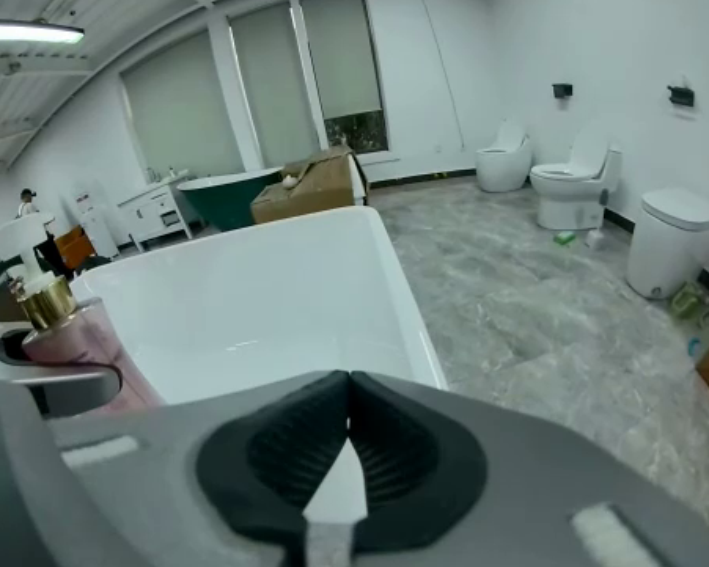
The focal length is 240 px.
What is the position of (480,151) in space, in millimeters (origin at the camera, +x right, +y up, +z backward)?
(1357, 1373, -2125)

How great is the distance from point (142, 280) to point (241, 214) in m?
1.837

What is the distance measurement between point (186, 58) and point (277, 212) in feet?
9.017

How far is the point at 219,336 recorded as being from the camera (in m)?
0.903

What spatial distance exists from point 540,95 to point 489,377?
2.845 m

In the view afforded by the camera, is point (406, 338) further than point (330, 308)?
No

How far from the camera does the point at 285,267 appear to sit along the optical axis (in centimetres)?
79.2

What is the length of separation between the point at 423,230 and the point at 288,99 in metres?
2.328

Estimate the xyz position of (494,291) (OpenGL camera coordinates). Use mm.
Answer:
(721, -54, -1136)

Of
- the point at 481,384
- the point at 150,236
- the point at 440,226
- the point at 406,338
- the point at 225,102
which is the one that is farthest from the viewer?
the point at 150,236

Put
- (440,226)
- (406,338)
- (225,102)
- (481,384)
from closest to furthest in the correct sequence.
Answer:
(406,338) < (481,384) < (440,226) < (225,102)

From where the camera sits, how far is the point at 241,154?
2560mm

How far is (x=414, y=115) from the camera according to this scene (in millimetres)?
2432

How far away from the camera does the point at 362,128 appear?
8.536 feet

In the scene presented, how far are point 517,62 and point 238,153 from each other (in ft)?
11.875

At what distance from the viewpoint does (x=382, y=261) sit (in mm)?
472

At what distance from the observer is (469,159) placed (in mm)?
2714

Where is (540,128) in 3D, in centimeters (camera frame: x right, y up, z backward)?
(204.5, 162.3, -186.3)

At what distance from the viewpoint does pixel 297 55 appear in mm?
2020

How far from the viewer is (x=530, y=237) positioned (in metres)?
1.448

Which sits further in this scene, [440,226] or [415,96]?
[415,96]

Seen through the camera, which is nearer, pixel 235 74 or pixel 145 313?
pixel 145 313

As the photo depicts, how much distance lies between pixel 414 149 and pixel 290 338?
110.18 inches
